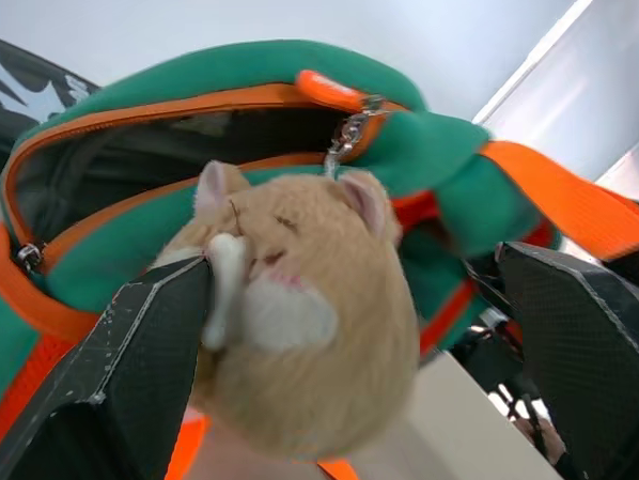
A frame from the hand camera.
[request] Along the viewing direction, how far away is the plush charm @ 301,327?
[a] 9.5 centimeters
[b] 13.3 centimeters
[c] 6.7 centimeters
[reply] a
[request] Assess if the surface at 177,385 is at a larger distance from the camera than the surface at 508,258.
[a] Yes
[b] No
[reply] b
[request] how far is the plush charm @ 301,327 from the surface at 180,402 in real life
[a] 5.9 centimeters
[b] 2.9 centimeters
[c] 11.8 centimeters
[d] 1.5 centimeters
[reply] b
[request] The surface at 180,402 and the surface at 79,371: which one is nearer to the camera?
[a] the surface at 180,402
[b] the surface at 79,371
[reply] b
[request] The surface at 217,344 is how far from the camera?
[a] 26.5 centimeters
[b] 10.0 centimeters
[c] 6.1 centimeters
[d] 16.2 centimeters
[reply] b
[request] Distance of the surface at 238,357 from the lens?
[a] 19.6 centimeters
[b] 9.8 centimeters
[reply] b
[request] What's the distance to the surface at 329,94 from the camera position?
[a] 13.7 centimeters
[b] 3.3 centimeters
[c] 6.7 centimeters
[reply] a
